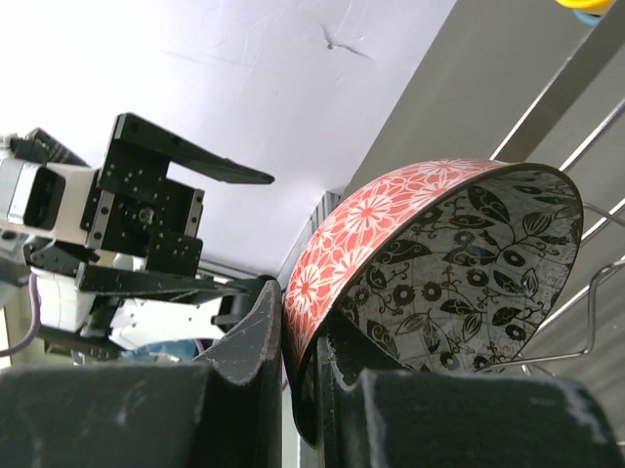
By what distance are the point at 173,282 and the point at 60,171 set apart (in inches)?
4.54

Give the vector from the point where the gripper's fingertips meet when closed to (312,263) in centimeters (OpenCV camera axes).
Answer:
(0.4, -1.2, -3.5)

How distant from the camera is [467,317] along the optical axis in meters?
0.174

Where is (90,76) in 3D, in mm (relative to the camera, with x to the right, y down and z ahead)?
(-373, -270, 635)

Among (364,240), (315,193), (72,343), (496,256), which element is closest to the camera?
(364,240)

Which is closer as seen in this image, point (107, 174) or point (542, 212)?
point (542, 212)

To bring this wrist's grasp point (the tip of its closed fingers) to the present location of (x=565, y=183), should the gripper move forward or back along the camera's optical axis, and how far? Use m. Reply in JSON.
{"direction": "back", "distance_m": 0.022}

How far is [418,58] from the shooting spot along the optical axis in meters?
0.619

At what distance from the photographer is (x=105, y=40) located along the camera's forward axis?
59.9 centimetres

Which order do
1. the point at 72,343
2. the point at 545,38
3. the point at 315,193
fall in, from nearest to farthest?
the point at 545,38, the point at 72,343, the point at 315,193

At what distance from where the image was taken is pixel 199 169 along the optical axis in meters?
0.325

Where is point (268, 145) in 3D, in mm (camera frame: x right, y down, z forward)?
(-84, -173, 723)

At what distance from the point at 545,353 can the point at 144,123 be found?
0.323 metres

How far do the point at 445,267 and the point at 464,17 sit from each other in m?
0.405

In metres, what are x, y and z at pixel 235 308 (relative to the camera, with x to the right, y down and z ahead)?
(-0.102, 0.095, 0.511)

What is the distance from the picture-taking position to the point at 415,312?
6.95 inches

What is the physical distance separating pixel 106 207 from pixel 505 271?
0.926 feet

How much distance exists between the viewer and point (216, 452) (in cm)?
3.6

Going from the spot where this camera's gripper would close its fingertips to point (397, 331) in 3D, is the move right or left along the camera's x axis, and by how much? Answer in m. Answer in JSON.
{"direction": "right", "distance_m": 0.043}

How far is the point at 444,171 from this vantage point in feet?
0.356

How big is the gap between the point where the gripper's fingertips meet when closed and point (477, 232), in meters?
0.079

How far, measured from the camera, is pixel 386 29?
1.940ft

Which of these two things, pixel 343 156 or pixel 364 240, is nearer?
pixel 364 240

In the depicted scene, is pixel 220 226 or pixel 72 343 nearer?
pixel 72 343

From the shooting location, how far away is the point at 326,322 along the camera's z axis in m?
0.097

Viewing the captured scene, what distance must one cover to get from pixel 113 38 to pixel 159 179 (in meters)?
0.419

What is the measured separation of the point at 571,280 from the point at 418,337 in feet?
0.394
